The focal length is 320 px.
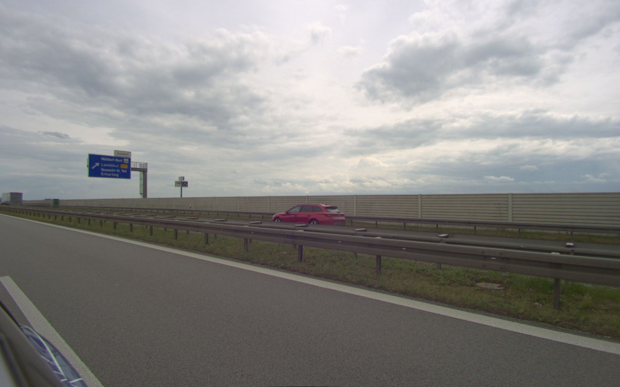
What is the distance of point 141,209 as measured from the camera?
52024mm

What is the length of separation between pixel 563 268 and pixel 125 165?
5913 cm

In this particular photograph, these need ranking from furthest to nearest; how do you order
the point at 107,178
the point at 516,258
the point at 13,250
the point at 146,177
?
the point at 146,177, the point at 107,178, the point at 13,250, the point at 516,258

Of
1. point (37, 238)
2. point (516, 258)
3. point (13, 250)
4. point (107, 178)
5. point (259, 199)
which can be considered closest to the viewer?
point (516, 258)

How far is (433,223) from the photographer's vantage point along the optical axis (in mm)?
18244

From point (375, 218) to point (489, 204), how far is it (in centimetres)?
778

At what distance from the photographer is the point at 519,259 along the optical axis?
14.1ft

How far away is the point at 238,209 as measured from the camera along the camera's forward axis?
34329 mm

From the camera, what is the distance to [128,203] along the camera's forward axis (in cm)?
5610

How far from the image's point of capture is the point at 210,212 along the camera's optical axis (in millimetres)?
38261

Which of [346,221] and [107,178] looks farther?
[107,178]

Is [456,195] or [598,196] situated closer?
[598,196]

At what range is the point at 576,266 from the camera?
3927 mm

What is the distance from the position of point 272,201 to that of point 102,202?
171ft

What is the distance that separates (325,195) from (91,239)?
17633 millimetres

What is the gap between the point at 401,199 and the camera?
21533 mm

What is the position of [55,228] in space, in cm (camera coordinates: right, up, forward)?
(-1358, -190, 1753)

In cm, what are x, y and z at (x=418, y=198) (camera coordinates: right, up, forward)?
(725, -36, 2054)

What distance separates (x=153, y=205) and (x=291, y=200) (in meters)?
29.6

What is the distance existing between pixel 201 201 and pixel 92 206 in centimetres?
4461

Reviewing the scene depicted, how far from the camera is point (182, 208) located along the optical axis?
43.1 m

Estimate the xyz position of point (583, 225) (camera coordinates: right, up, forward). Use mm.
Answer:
(13139, -1502, 15175)

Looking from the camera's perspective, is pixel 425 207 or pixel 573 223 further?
pixel 425 207
